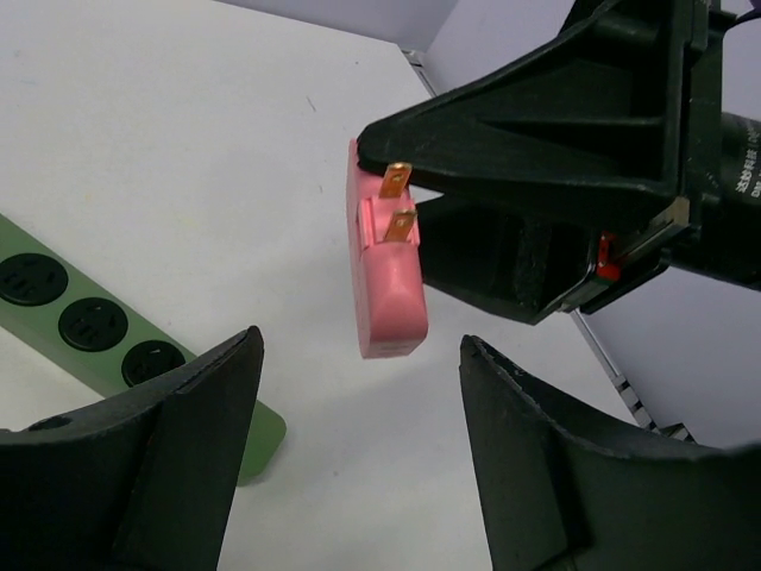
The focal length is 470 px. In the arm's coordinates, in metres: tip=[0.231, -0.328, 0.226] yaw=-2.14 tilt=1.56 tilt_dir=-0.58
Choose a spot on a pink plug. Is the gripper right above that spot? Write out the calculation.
Pink plug: pixel (382, 214)
Going straight down, the gripper lands at: (360, 343)
Offset right in the picture ≈ -0.014 m, after correcting for the viewing angle (in raw pixels, the point is right of the landing spot)
Offset up in the picture ≈ 0.017 m
Picture right, in the arm's axes = (cos(yaw), sin(yaw)) = (cos(-2.14), sin(-2.14)) = (-0.539, -0.842)
Picture up, in the arm's axes = (-sin(yaw), cos(yaw)) = (0.842, -0.539)
Move = offset right · picture right + offset up · picture up = -0.014 · (-0.539, -0.842) + 0.017 · (0.842, -0.539) = (0.022, 0.003) m
Goal = tip + move = (0.231, -0.328) + (0.022, 0.003) = (0.253, -0.325) m
Length of the move = √(0.022² + 0.003²) = 0.022 m
Lined up (within 0.02 m)? 0.022 ≥ 0.02, so no
